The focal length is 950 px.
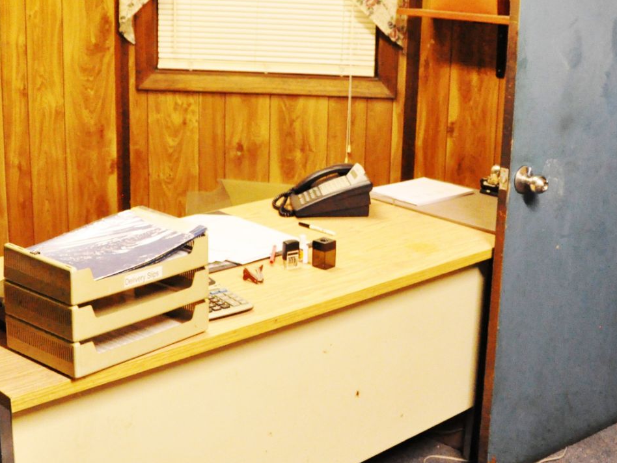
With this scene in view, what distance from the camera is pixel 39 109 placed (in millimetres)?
3753

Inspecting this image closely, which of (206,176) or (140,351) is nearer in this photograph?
(140,351)

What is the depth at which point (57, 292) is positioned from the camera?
6.24ft

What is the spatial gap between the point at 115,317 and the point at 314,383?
2.34 feet

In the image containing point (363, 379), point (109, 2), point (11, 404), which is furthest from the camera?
point (109, 2)

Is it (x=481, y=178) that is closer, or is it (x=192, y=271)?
(x=192, y=271)

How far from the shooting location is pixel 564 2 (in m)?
2.65

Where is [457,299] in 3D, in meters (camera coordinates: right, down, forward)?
(0.45, 0.20, 2.84)

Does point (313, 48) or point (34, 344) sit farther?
point (313, 48)

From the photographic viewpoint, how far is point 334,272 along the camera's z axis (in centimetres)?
257

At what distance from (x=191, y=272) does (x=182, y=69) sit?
209cm

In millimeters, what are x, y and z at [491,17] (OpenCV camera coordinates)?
(616, -721, 3139)

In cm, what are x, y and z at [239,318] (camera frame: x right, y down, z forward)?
(-16, 20, 226)

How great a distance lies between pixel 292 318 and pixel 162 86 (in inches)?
75.6

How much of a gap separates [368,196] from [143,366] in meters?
1.21

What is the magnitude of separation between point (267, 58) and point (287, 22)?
175 millimetres

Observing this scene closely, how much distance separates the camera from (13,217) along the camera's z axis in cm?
379

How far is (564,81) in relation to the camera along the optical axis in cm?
272

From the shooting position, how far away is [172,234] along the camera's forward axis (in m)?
2.04

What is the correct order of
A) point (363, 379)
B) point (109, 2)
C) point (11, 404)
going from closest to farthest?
point (11, 404) < point (363, 379) < point (109, 2)

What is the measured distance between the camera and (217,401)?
7.53 feet

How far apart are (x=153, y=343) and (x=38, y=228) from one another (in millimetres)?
1970

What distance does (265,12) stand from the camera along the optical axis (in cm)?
398
